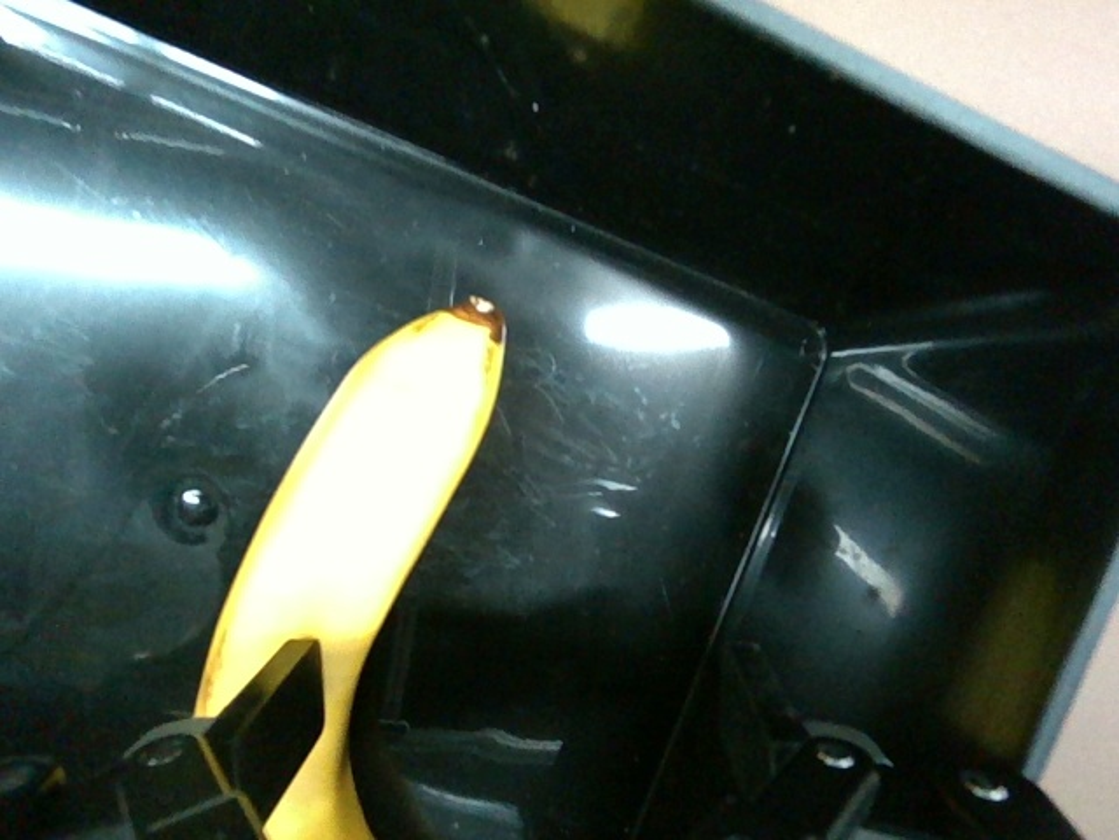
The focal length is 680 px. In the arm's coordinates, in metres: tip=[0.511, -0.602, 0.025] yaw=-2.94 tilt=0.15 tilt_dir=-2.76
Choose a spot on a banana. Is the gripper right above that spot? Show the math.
Banana: at (375, 473)
Spot straight below the gripper: (514, 640)
Error right in the image ≈ -0.032 m
Error up in the image ≈ 0.053 m
Image right, in the arm's axes = (cos(yaw), sin(yaw)) = (cos(-2.94), sin(-2.94)) = (-0.980, -0.200)
Image up, in the arm's axes = (-sin(yaw), cos(yaw)) = (0.200, -0.980)
Move = error right · image right + error up · image up = -0.032 · (-0.980, -0.200) + 0.053 · (0.200, -0.980) = (0.042, -0.046) m
New position = tip + move = (0.511, -0.602) + (0.042, -0.046) = (0.553, -0.648) m
Length of the move = √(0.042² + (-0.046)²) = 0.062 m
Lined up (within 0.02 m)? 0.062 ≥ 0.02, so no
